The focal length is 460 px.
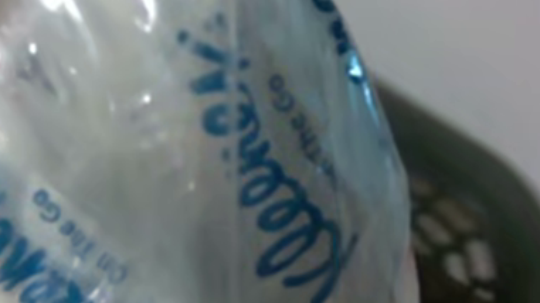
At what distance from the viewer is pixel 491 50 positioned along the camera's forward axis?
405mm

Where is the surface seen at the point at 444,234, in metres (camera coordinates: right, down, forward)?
(0.119, 0.057, 0.321)

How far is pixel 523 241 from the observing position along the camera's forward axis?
0.29 metres

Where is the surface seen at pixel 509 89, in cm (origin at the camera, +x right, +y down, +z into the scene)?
(20.9, -5.4, 41.6)

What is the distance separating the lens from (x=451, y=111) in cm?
45.9

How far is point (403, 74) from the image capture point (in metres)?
0.47

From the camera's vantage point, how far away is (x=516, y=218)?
29.7 cm

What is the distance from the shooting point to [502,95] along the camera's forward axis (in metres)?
0.42

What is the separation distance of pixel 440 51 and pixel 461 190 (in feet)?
0.55

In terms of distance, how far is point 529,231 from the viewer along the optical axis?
29.2 centimetres

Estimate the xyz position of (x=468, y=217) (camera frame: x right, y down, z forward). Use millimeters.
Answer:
(131, 44, 312)

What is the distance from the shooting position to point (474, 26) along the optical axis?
400 millimetres

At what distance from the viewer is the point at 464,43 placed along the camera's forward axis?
41.3 centimetres
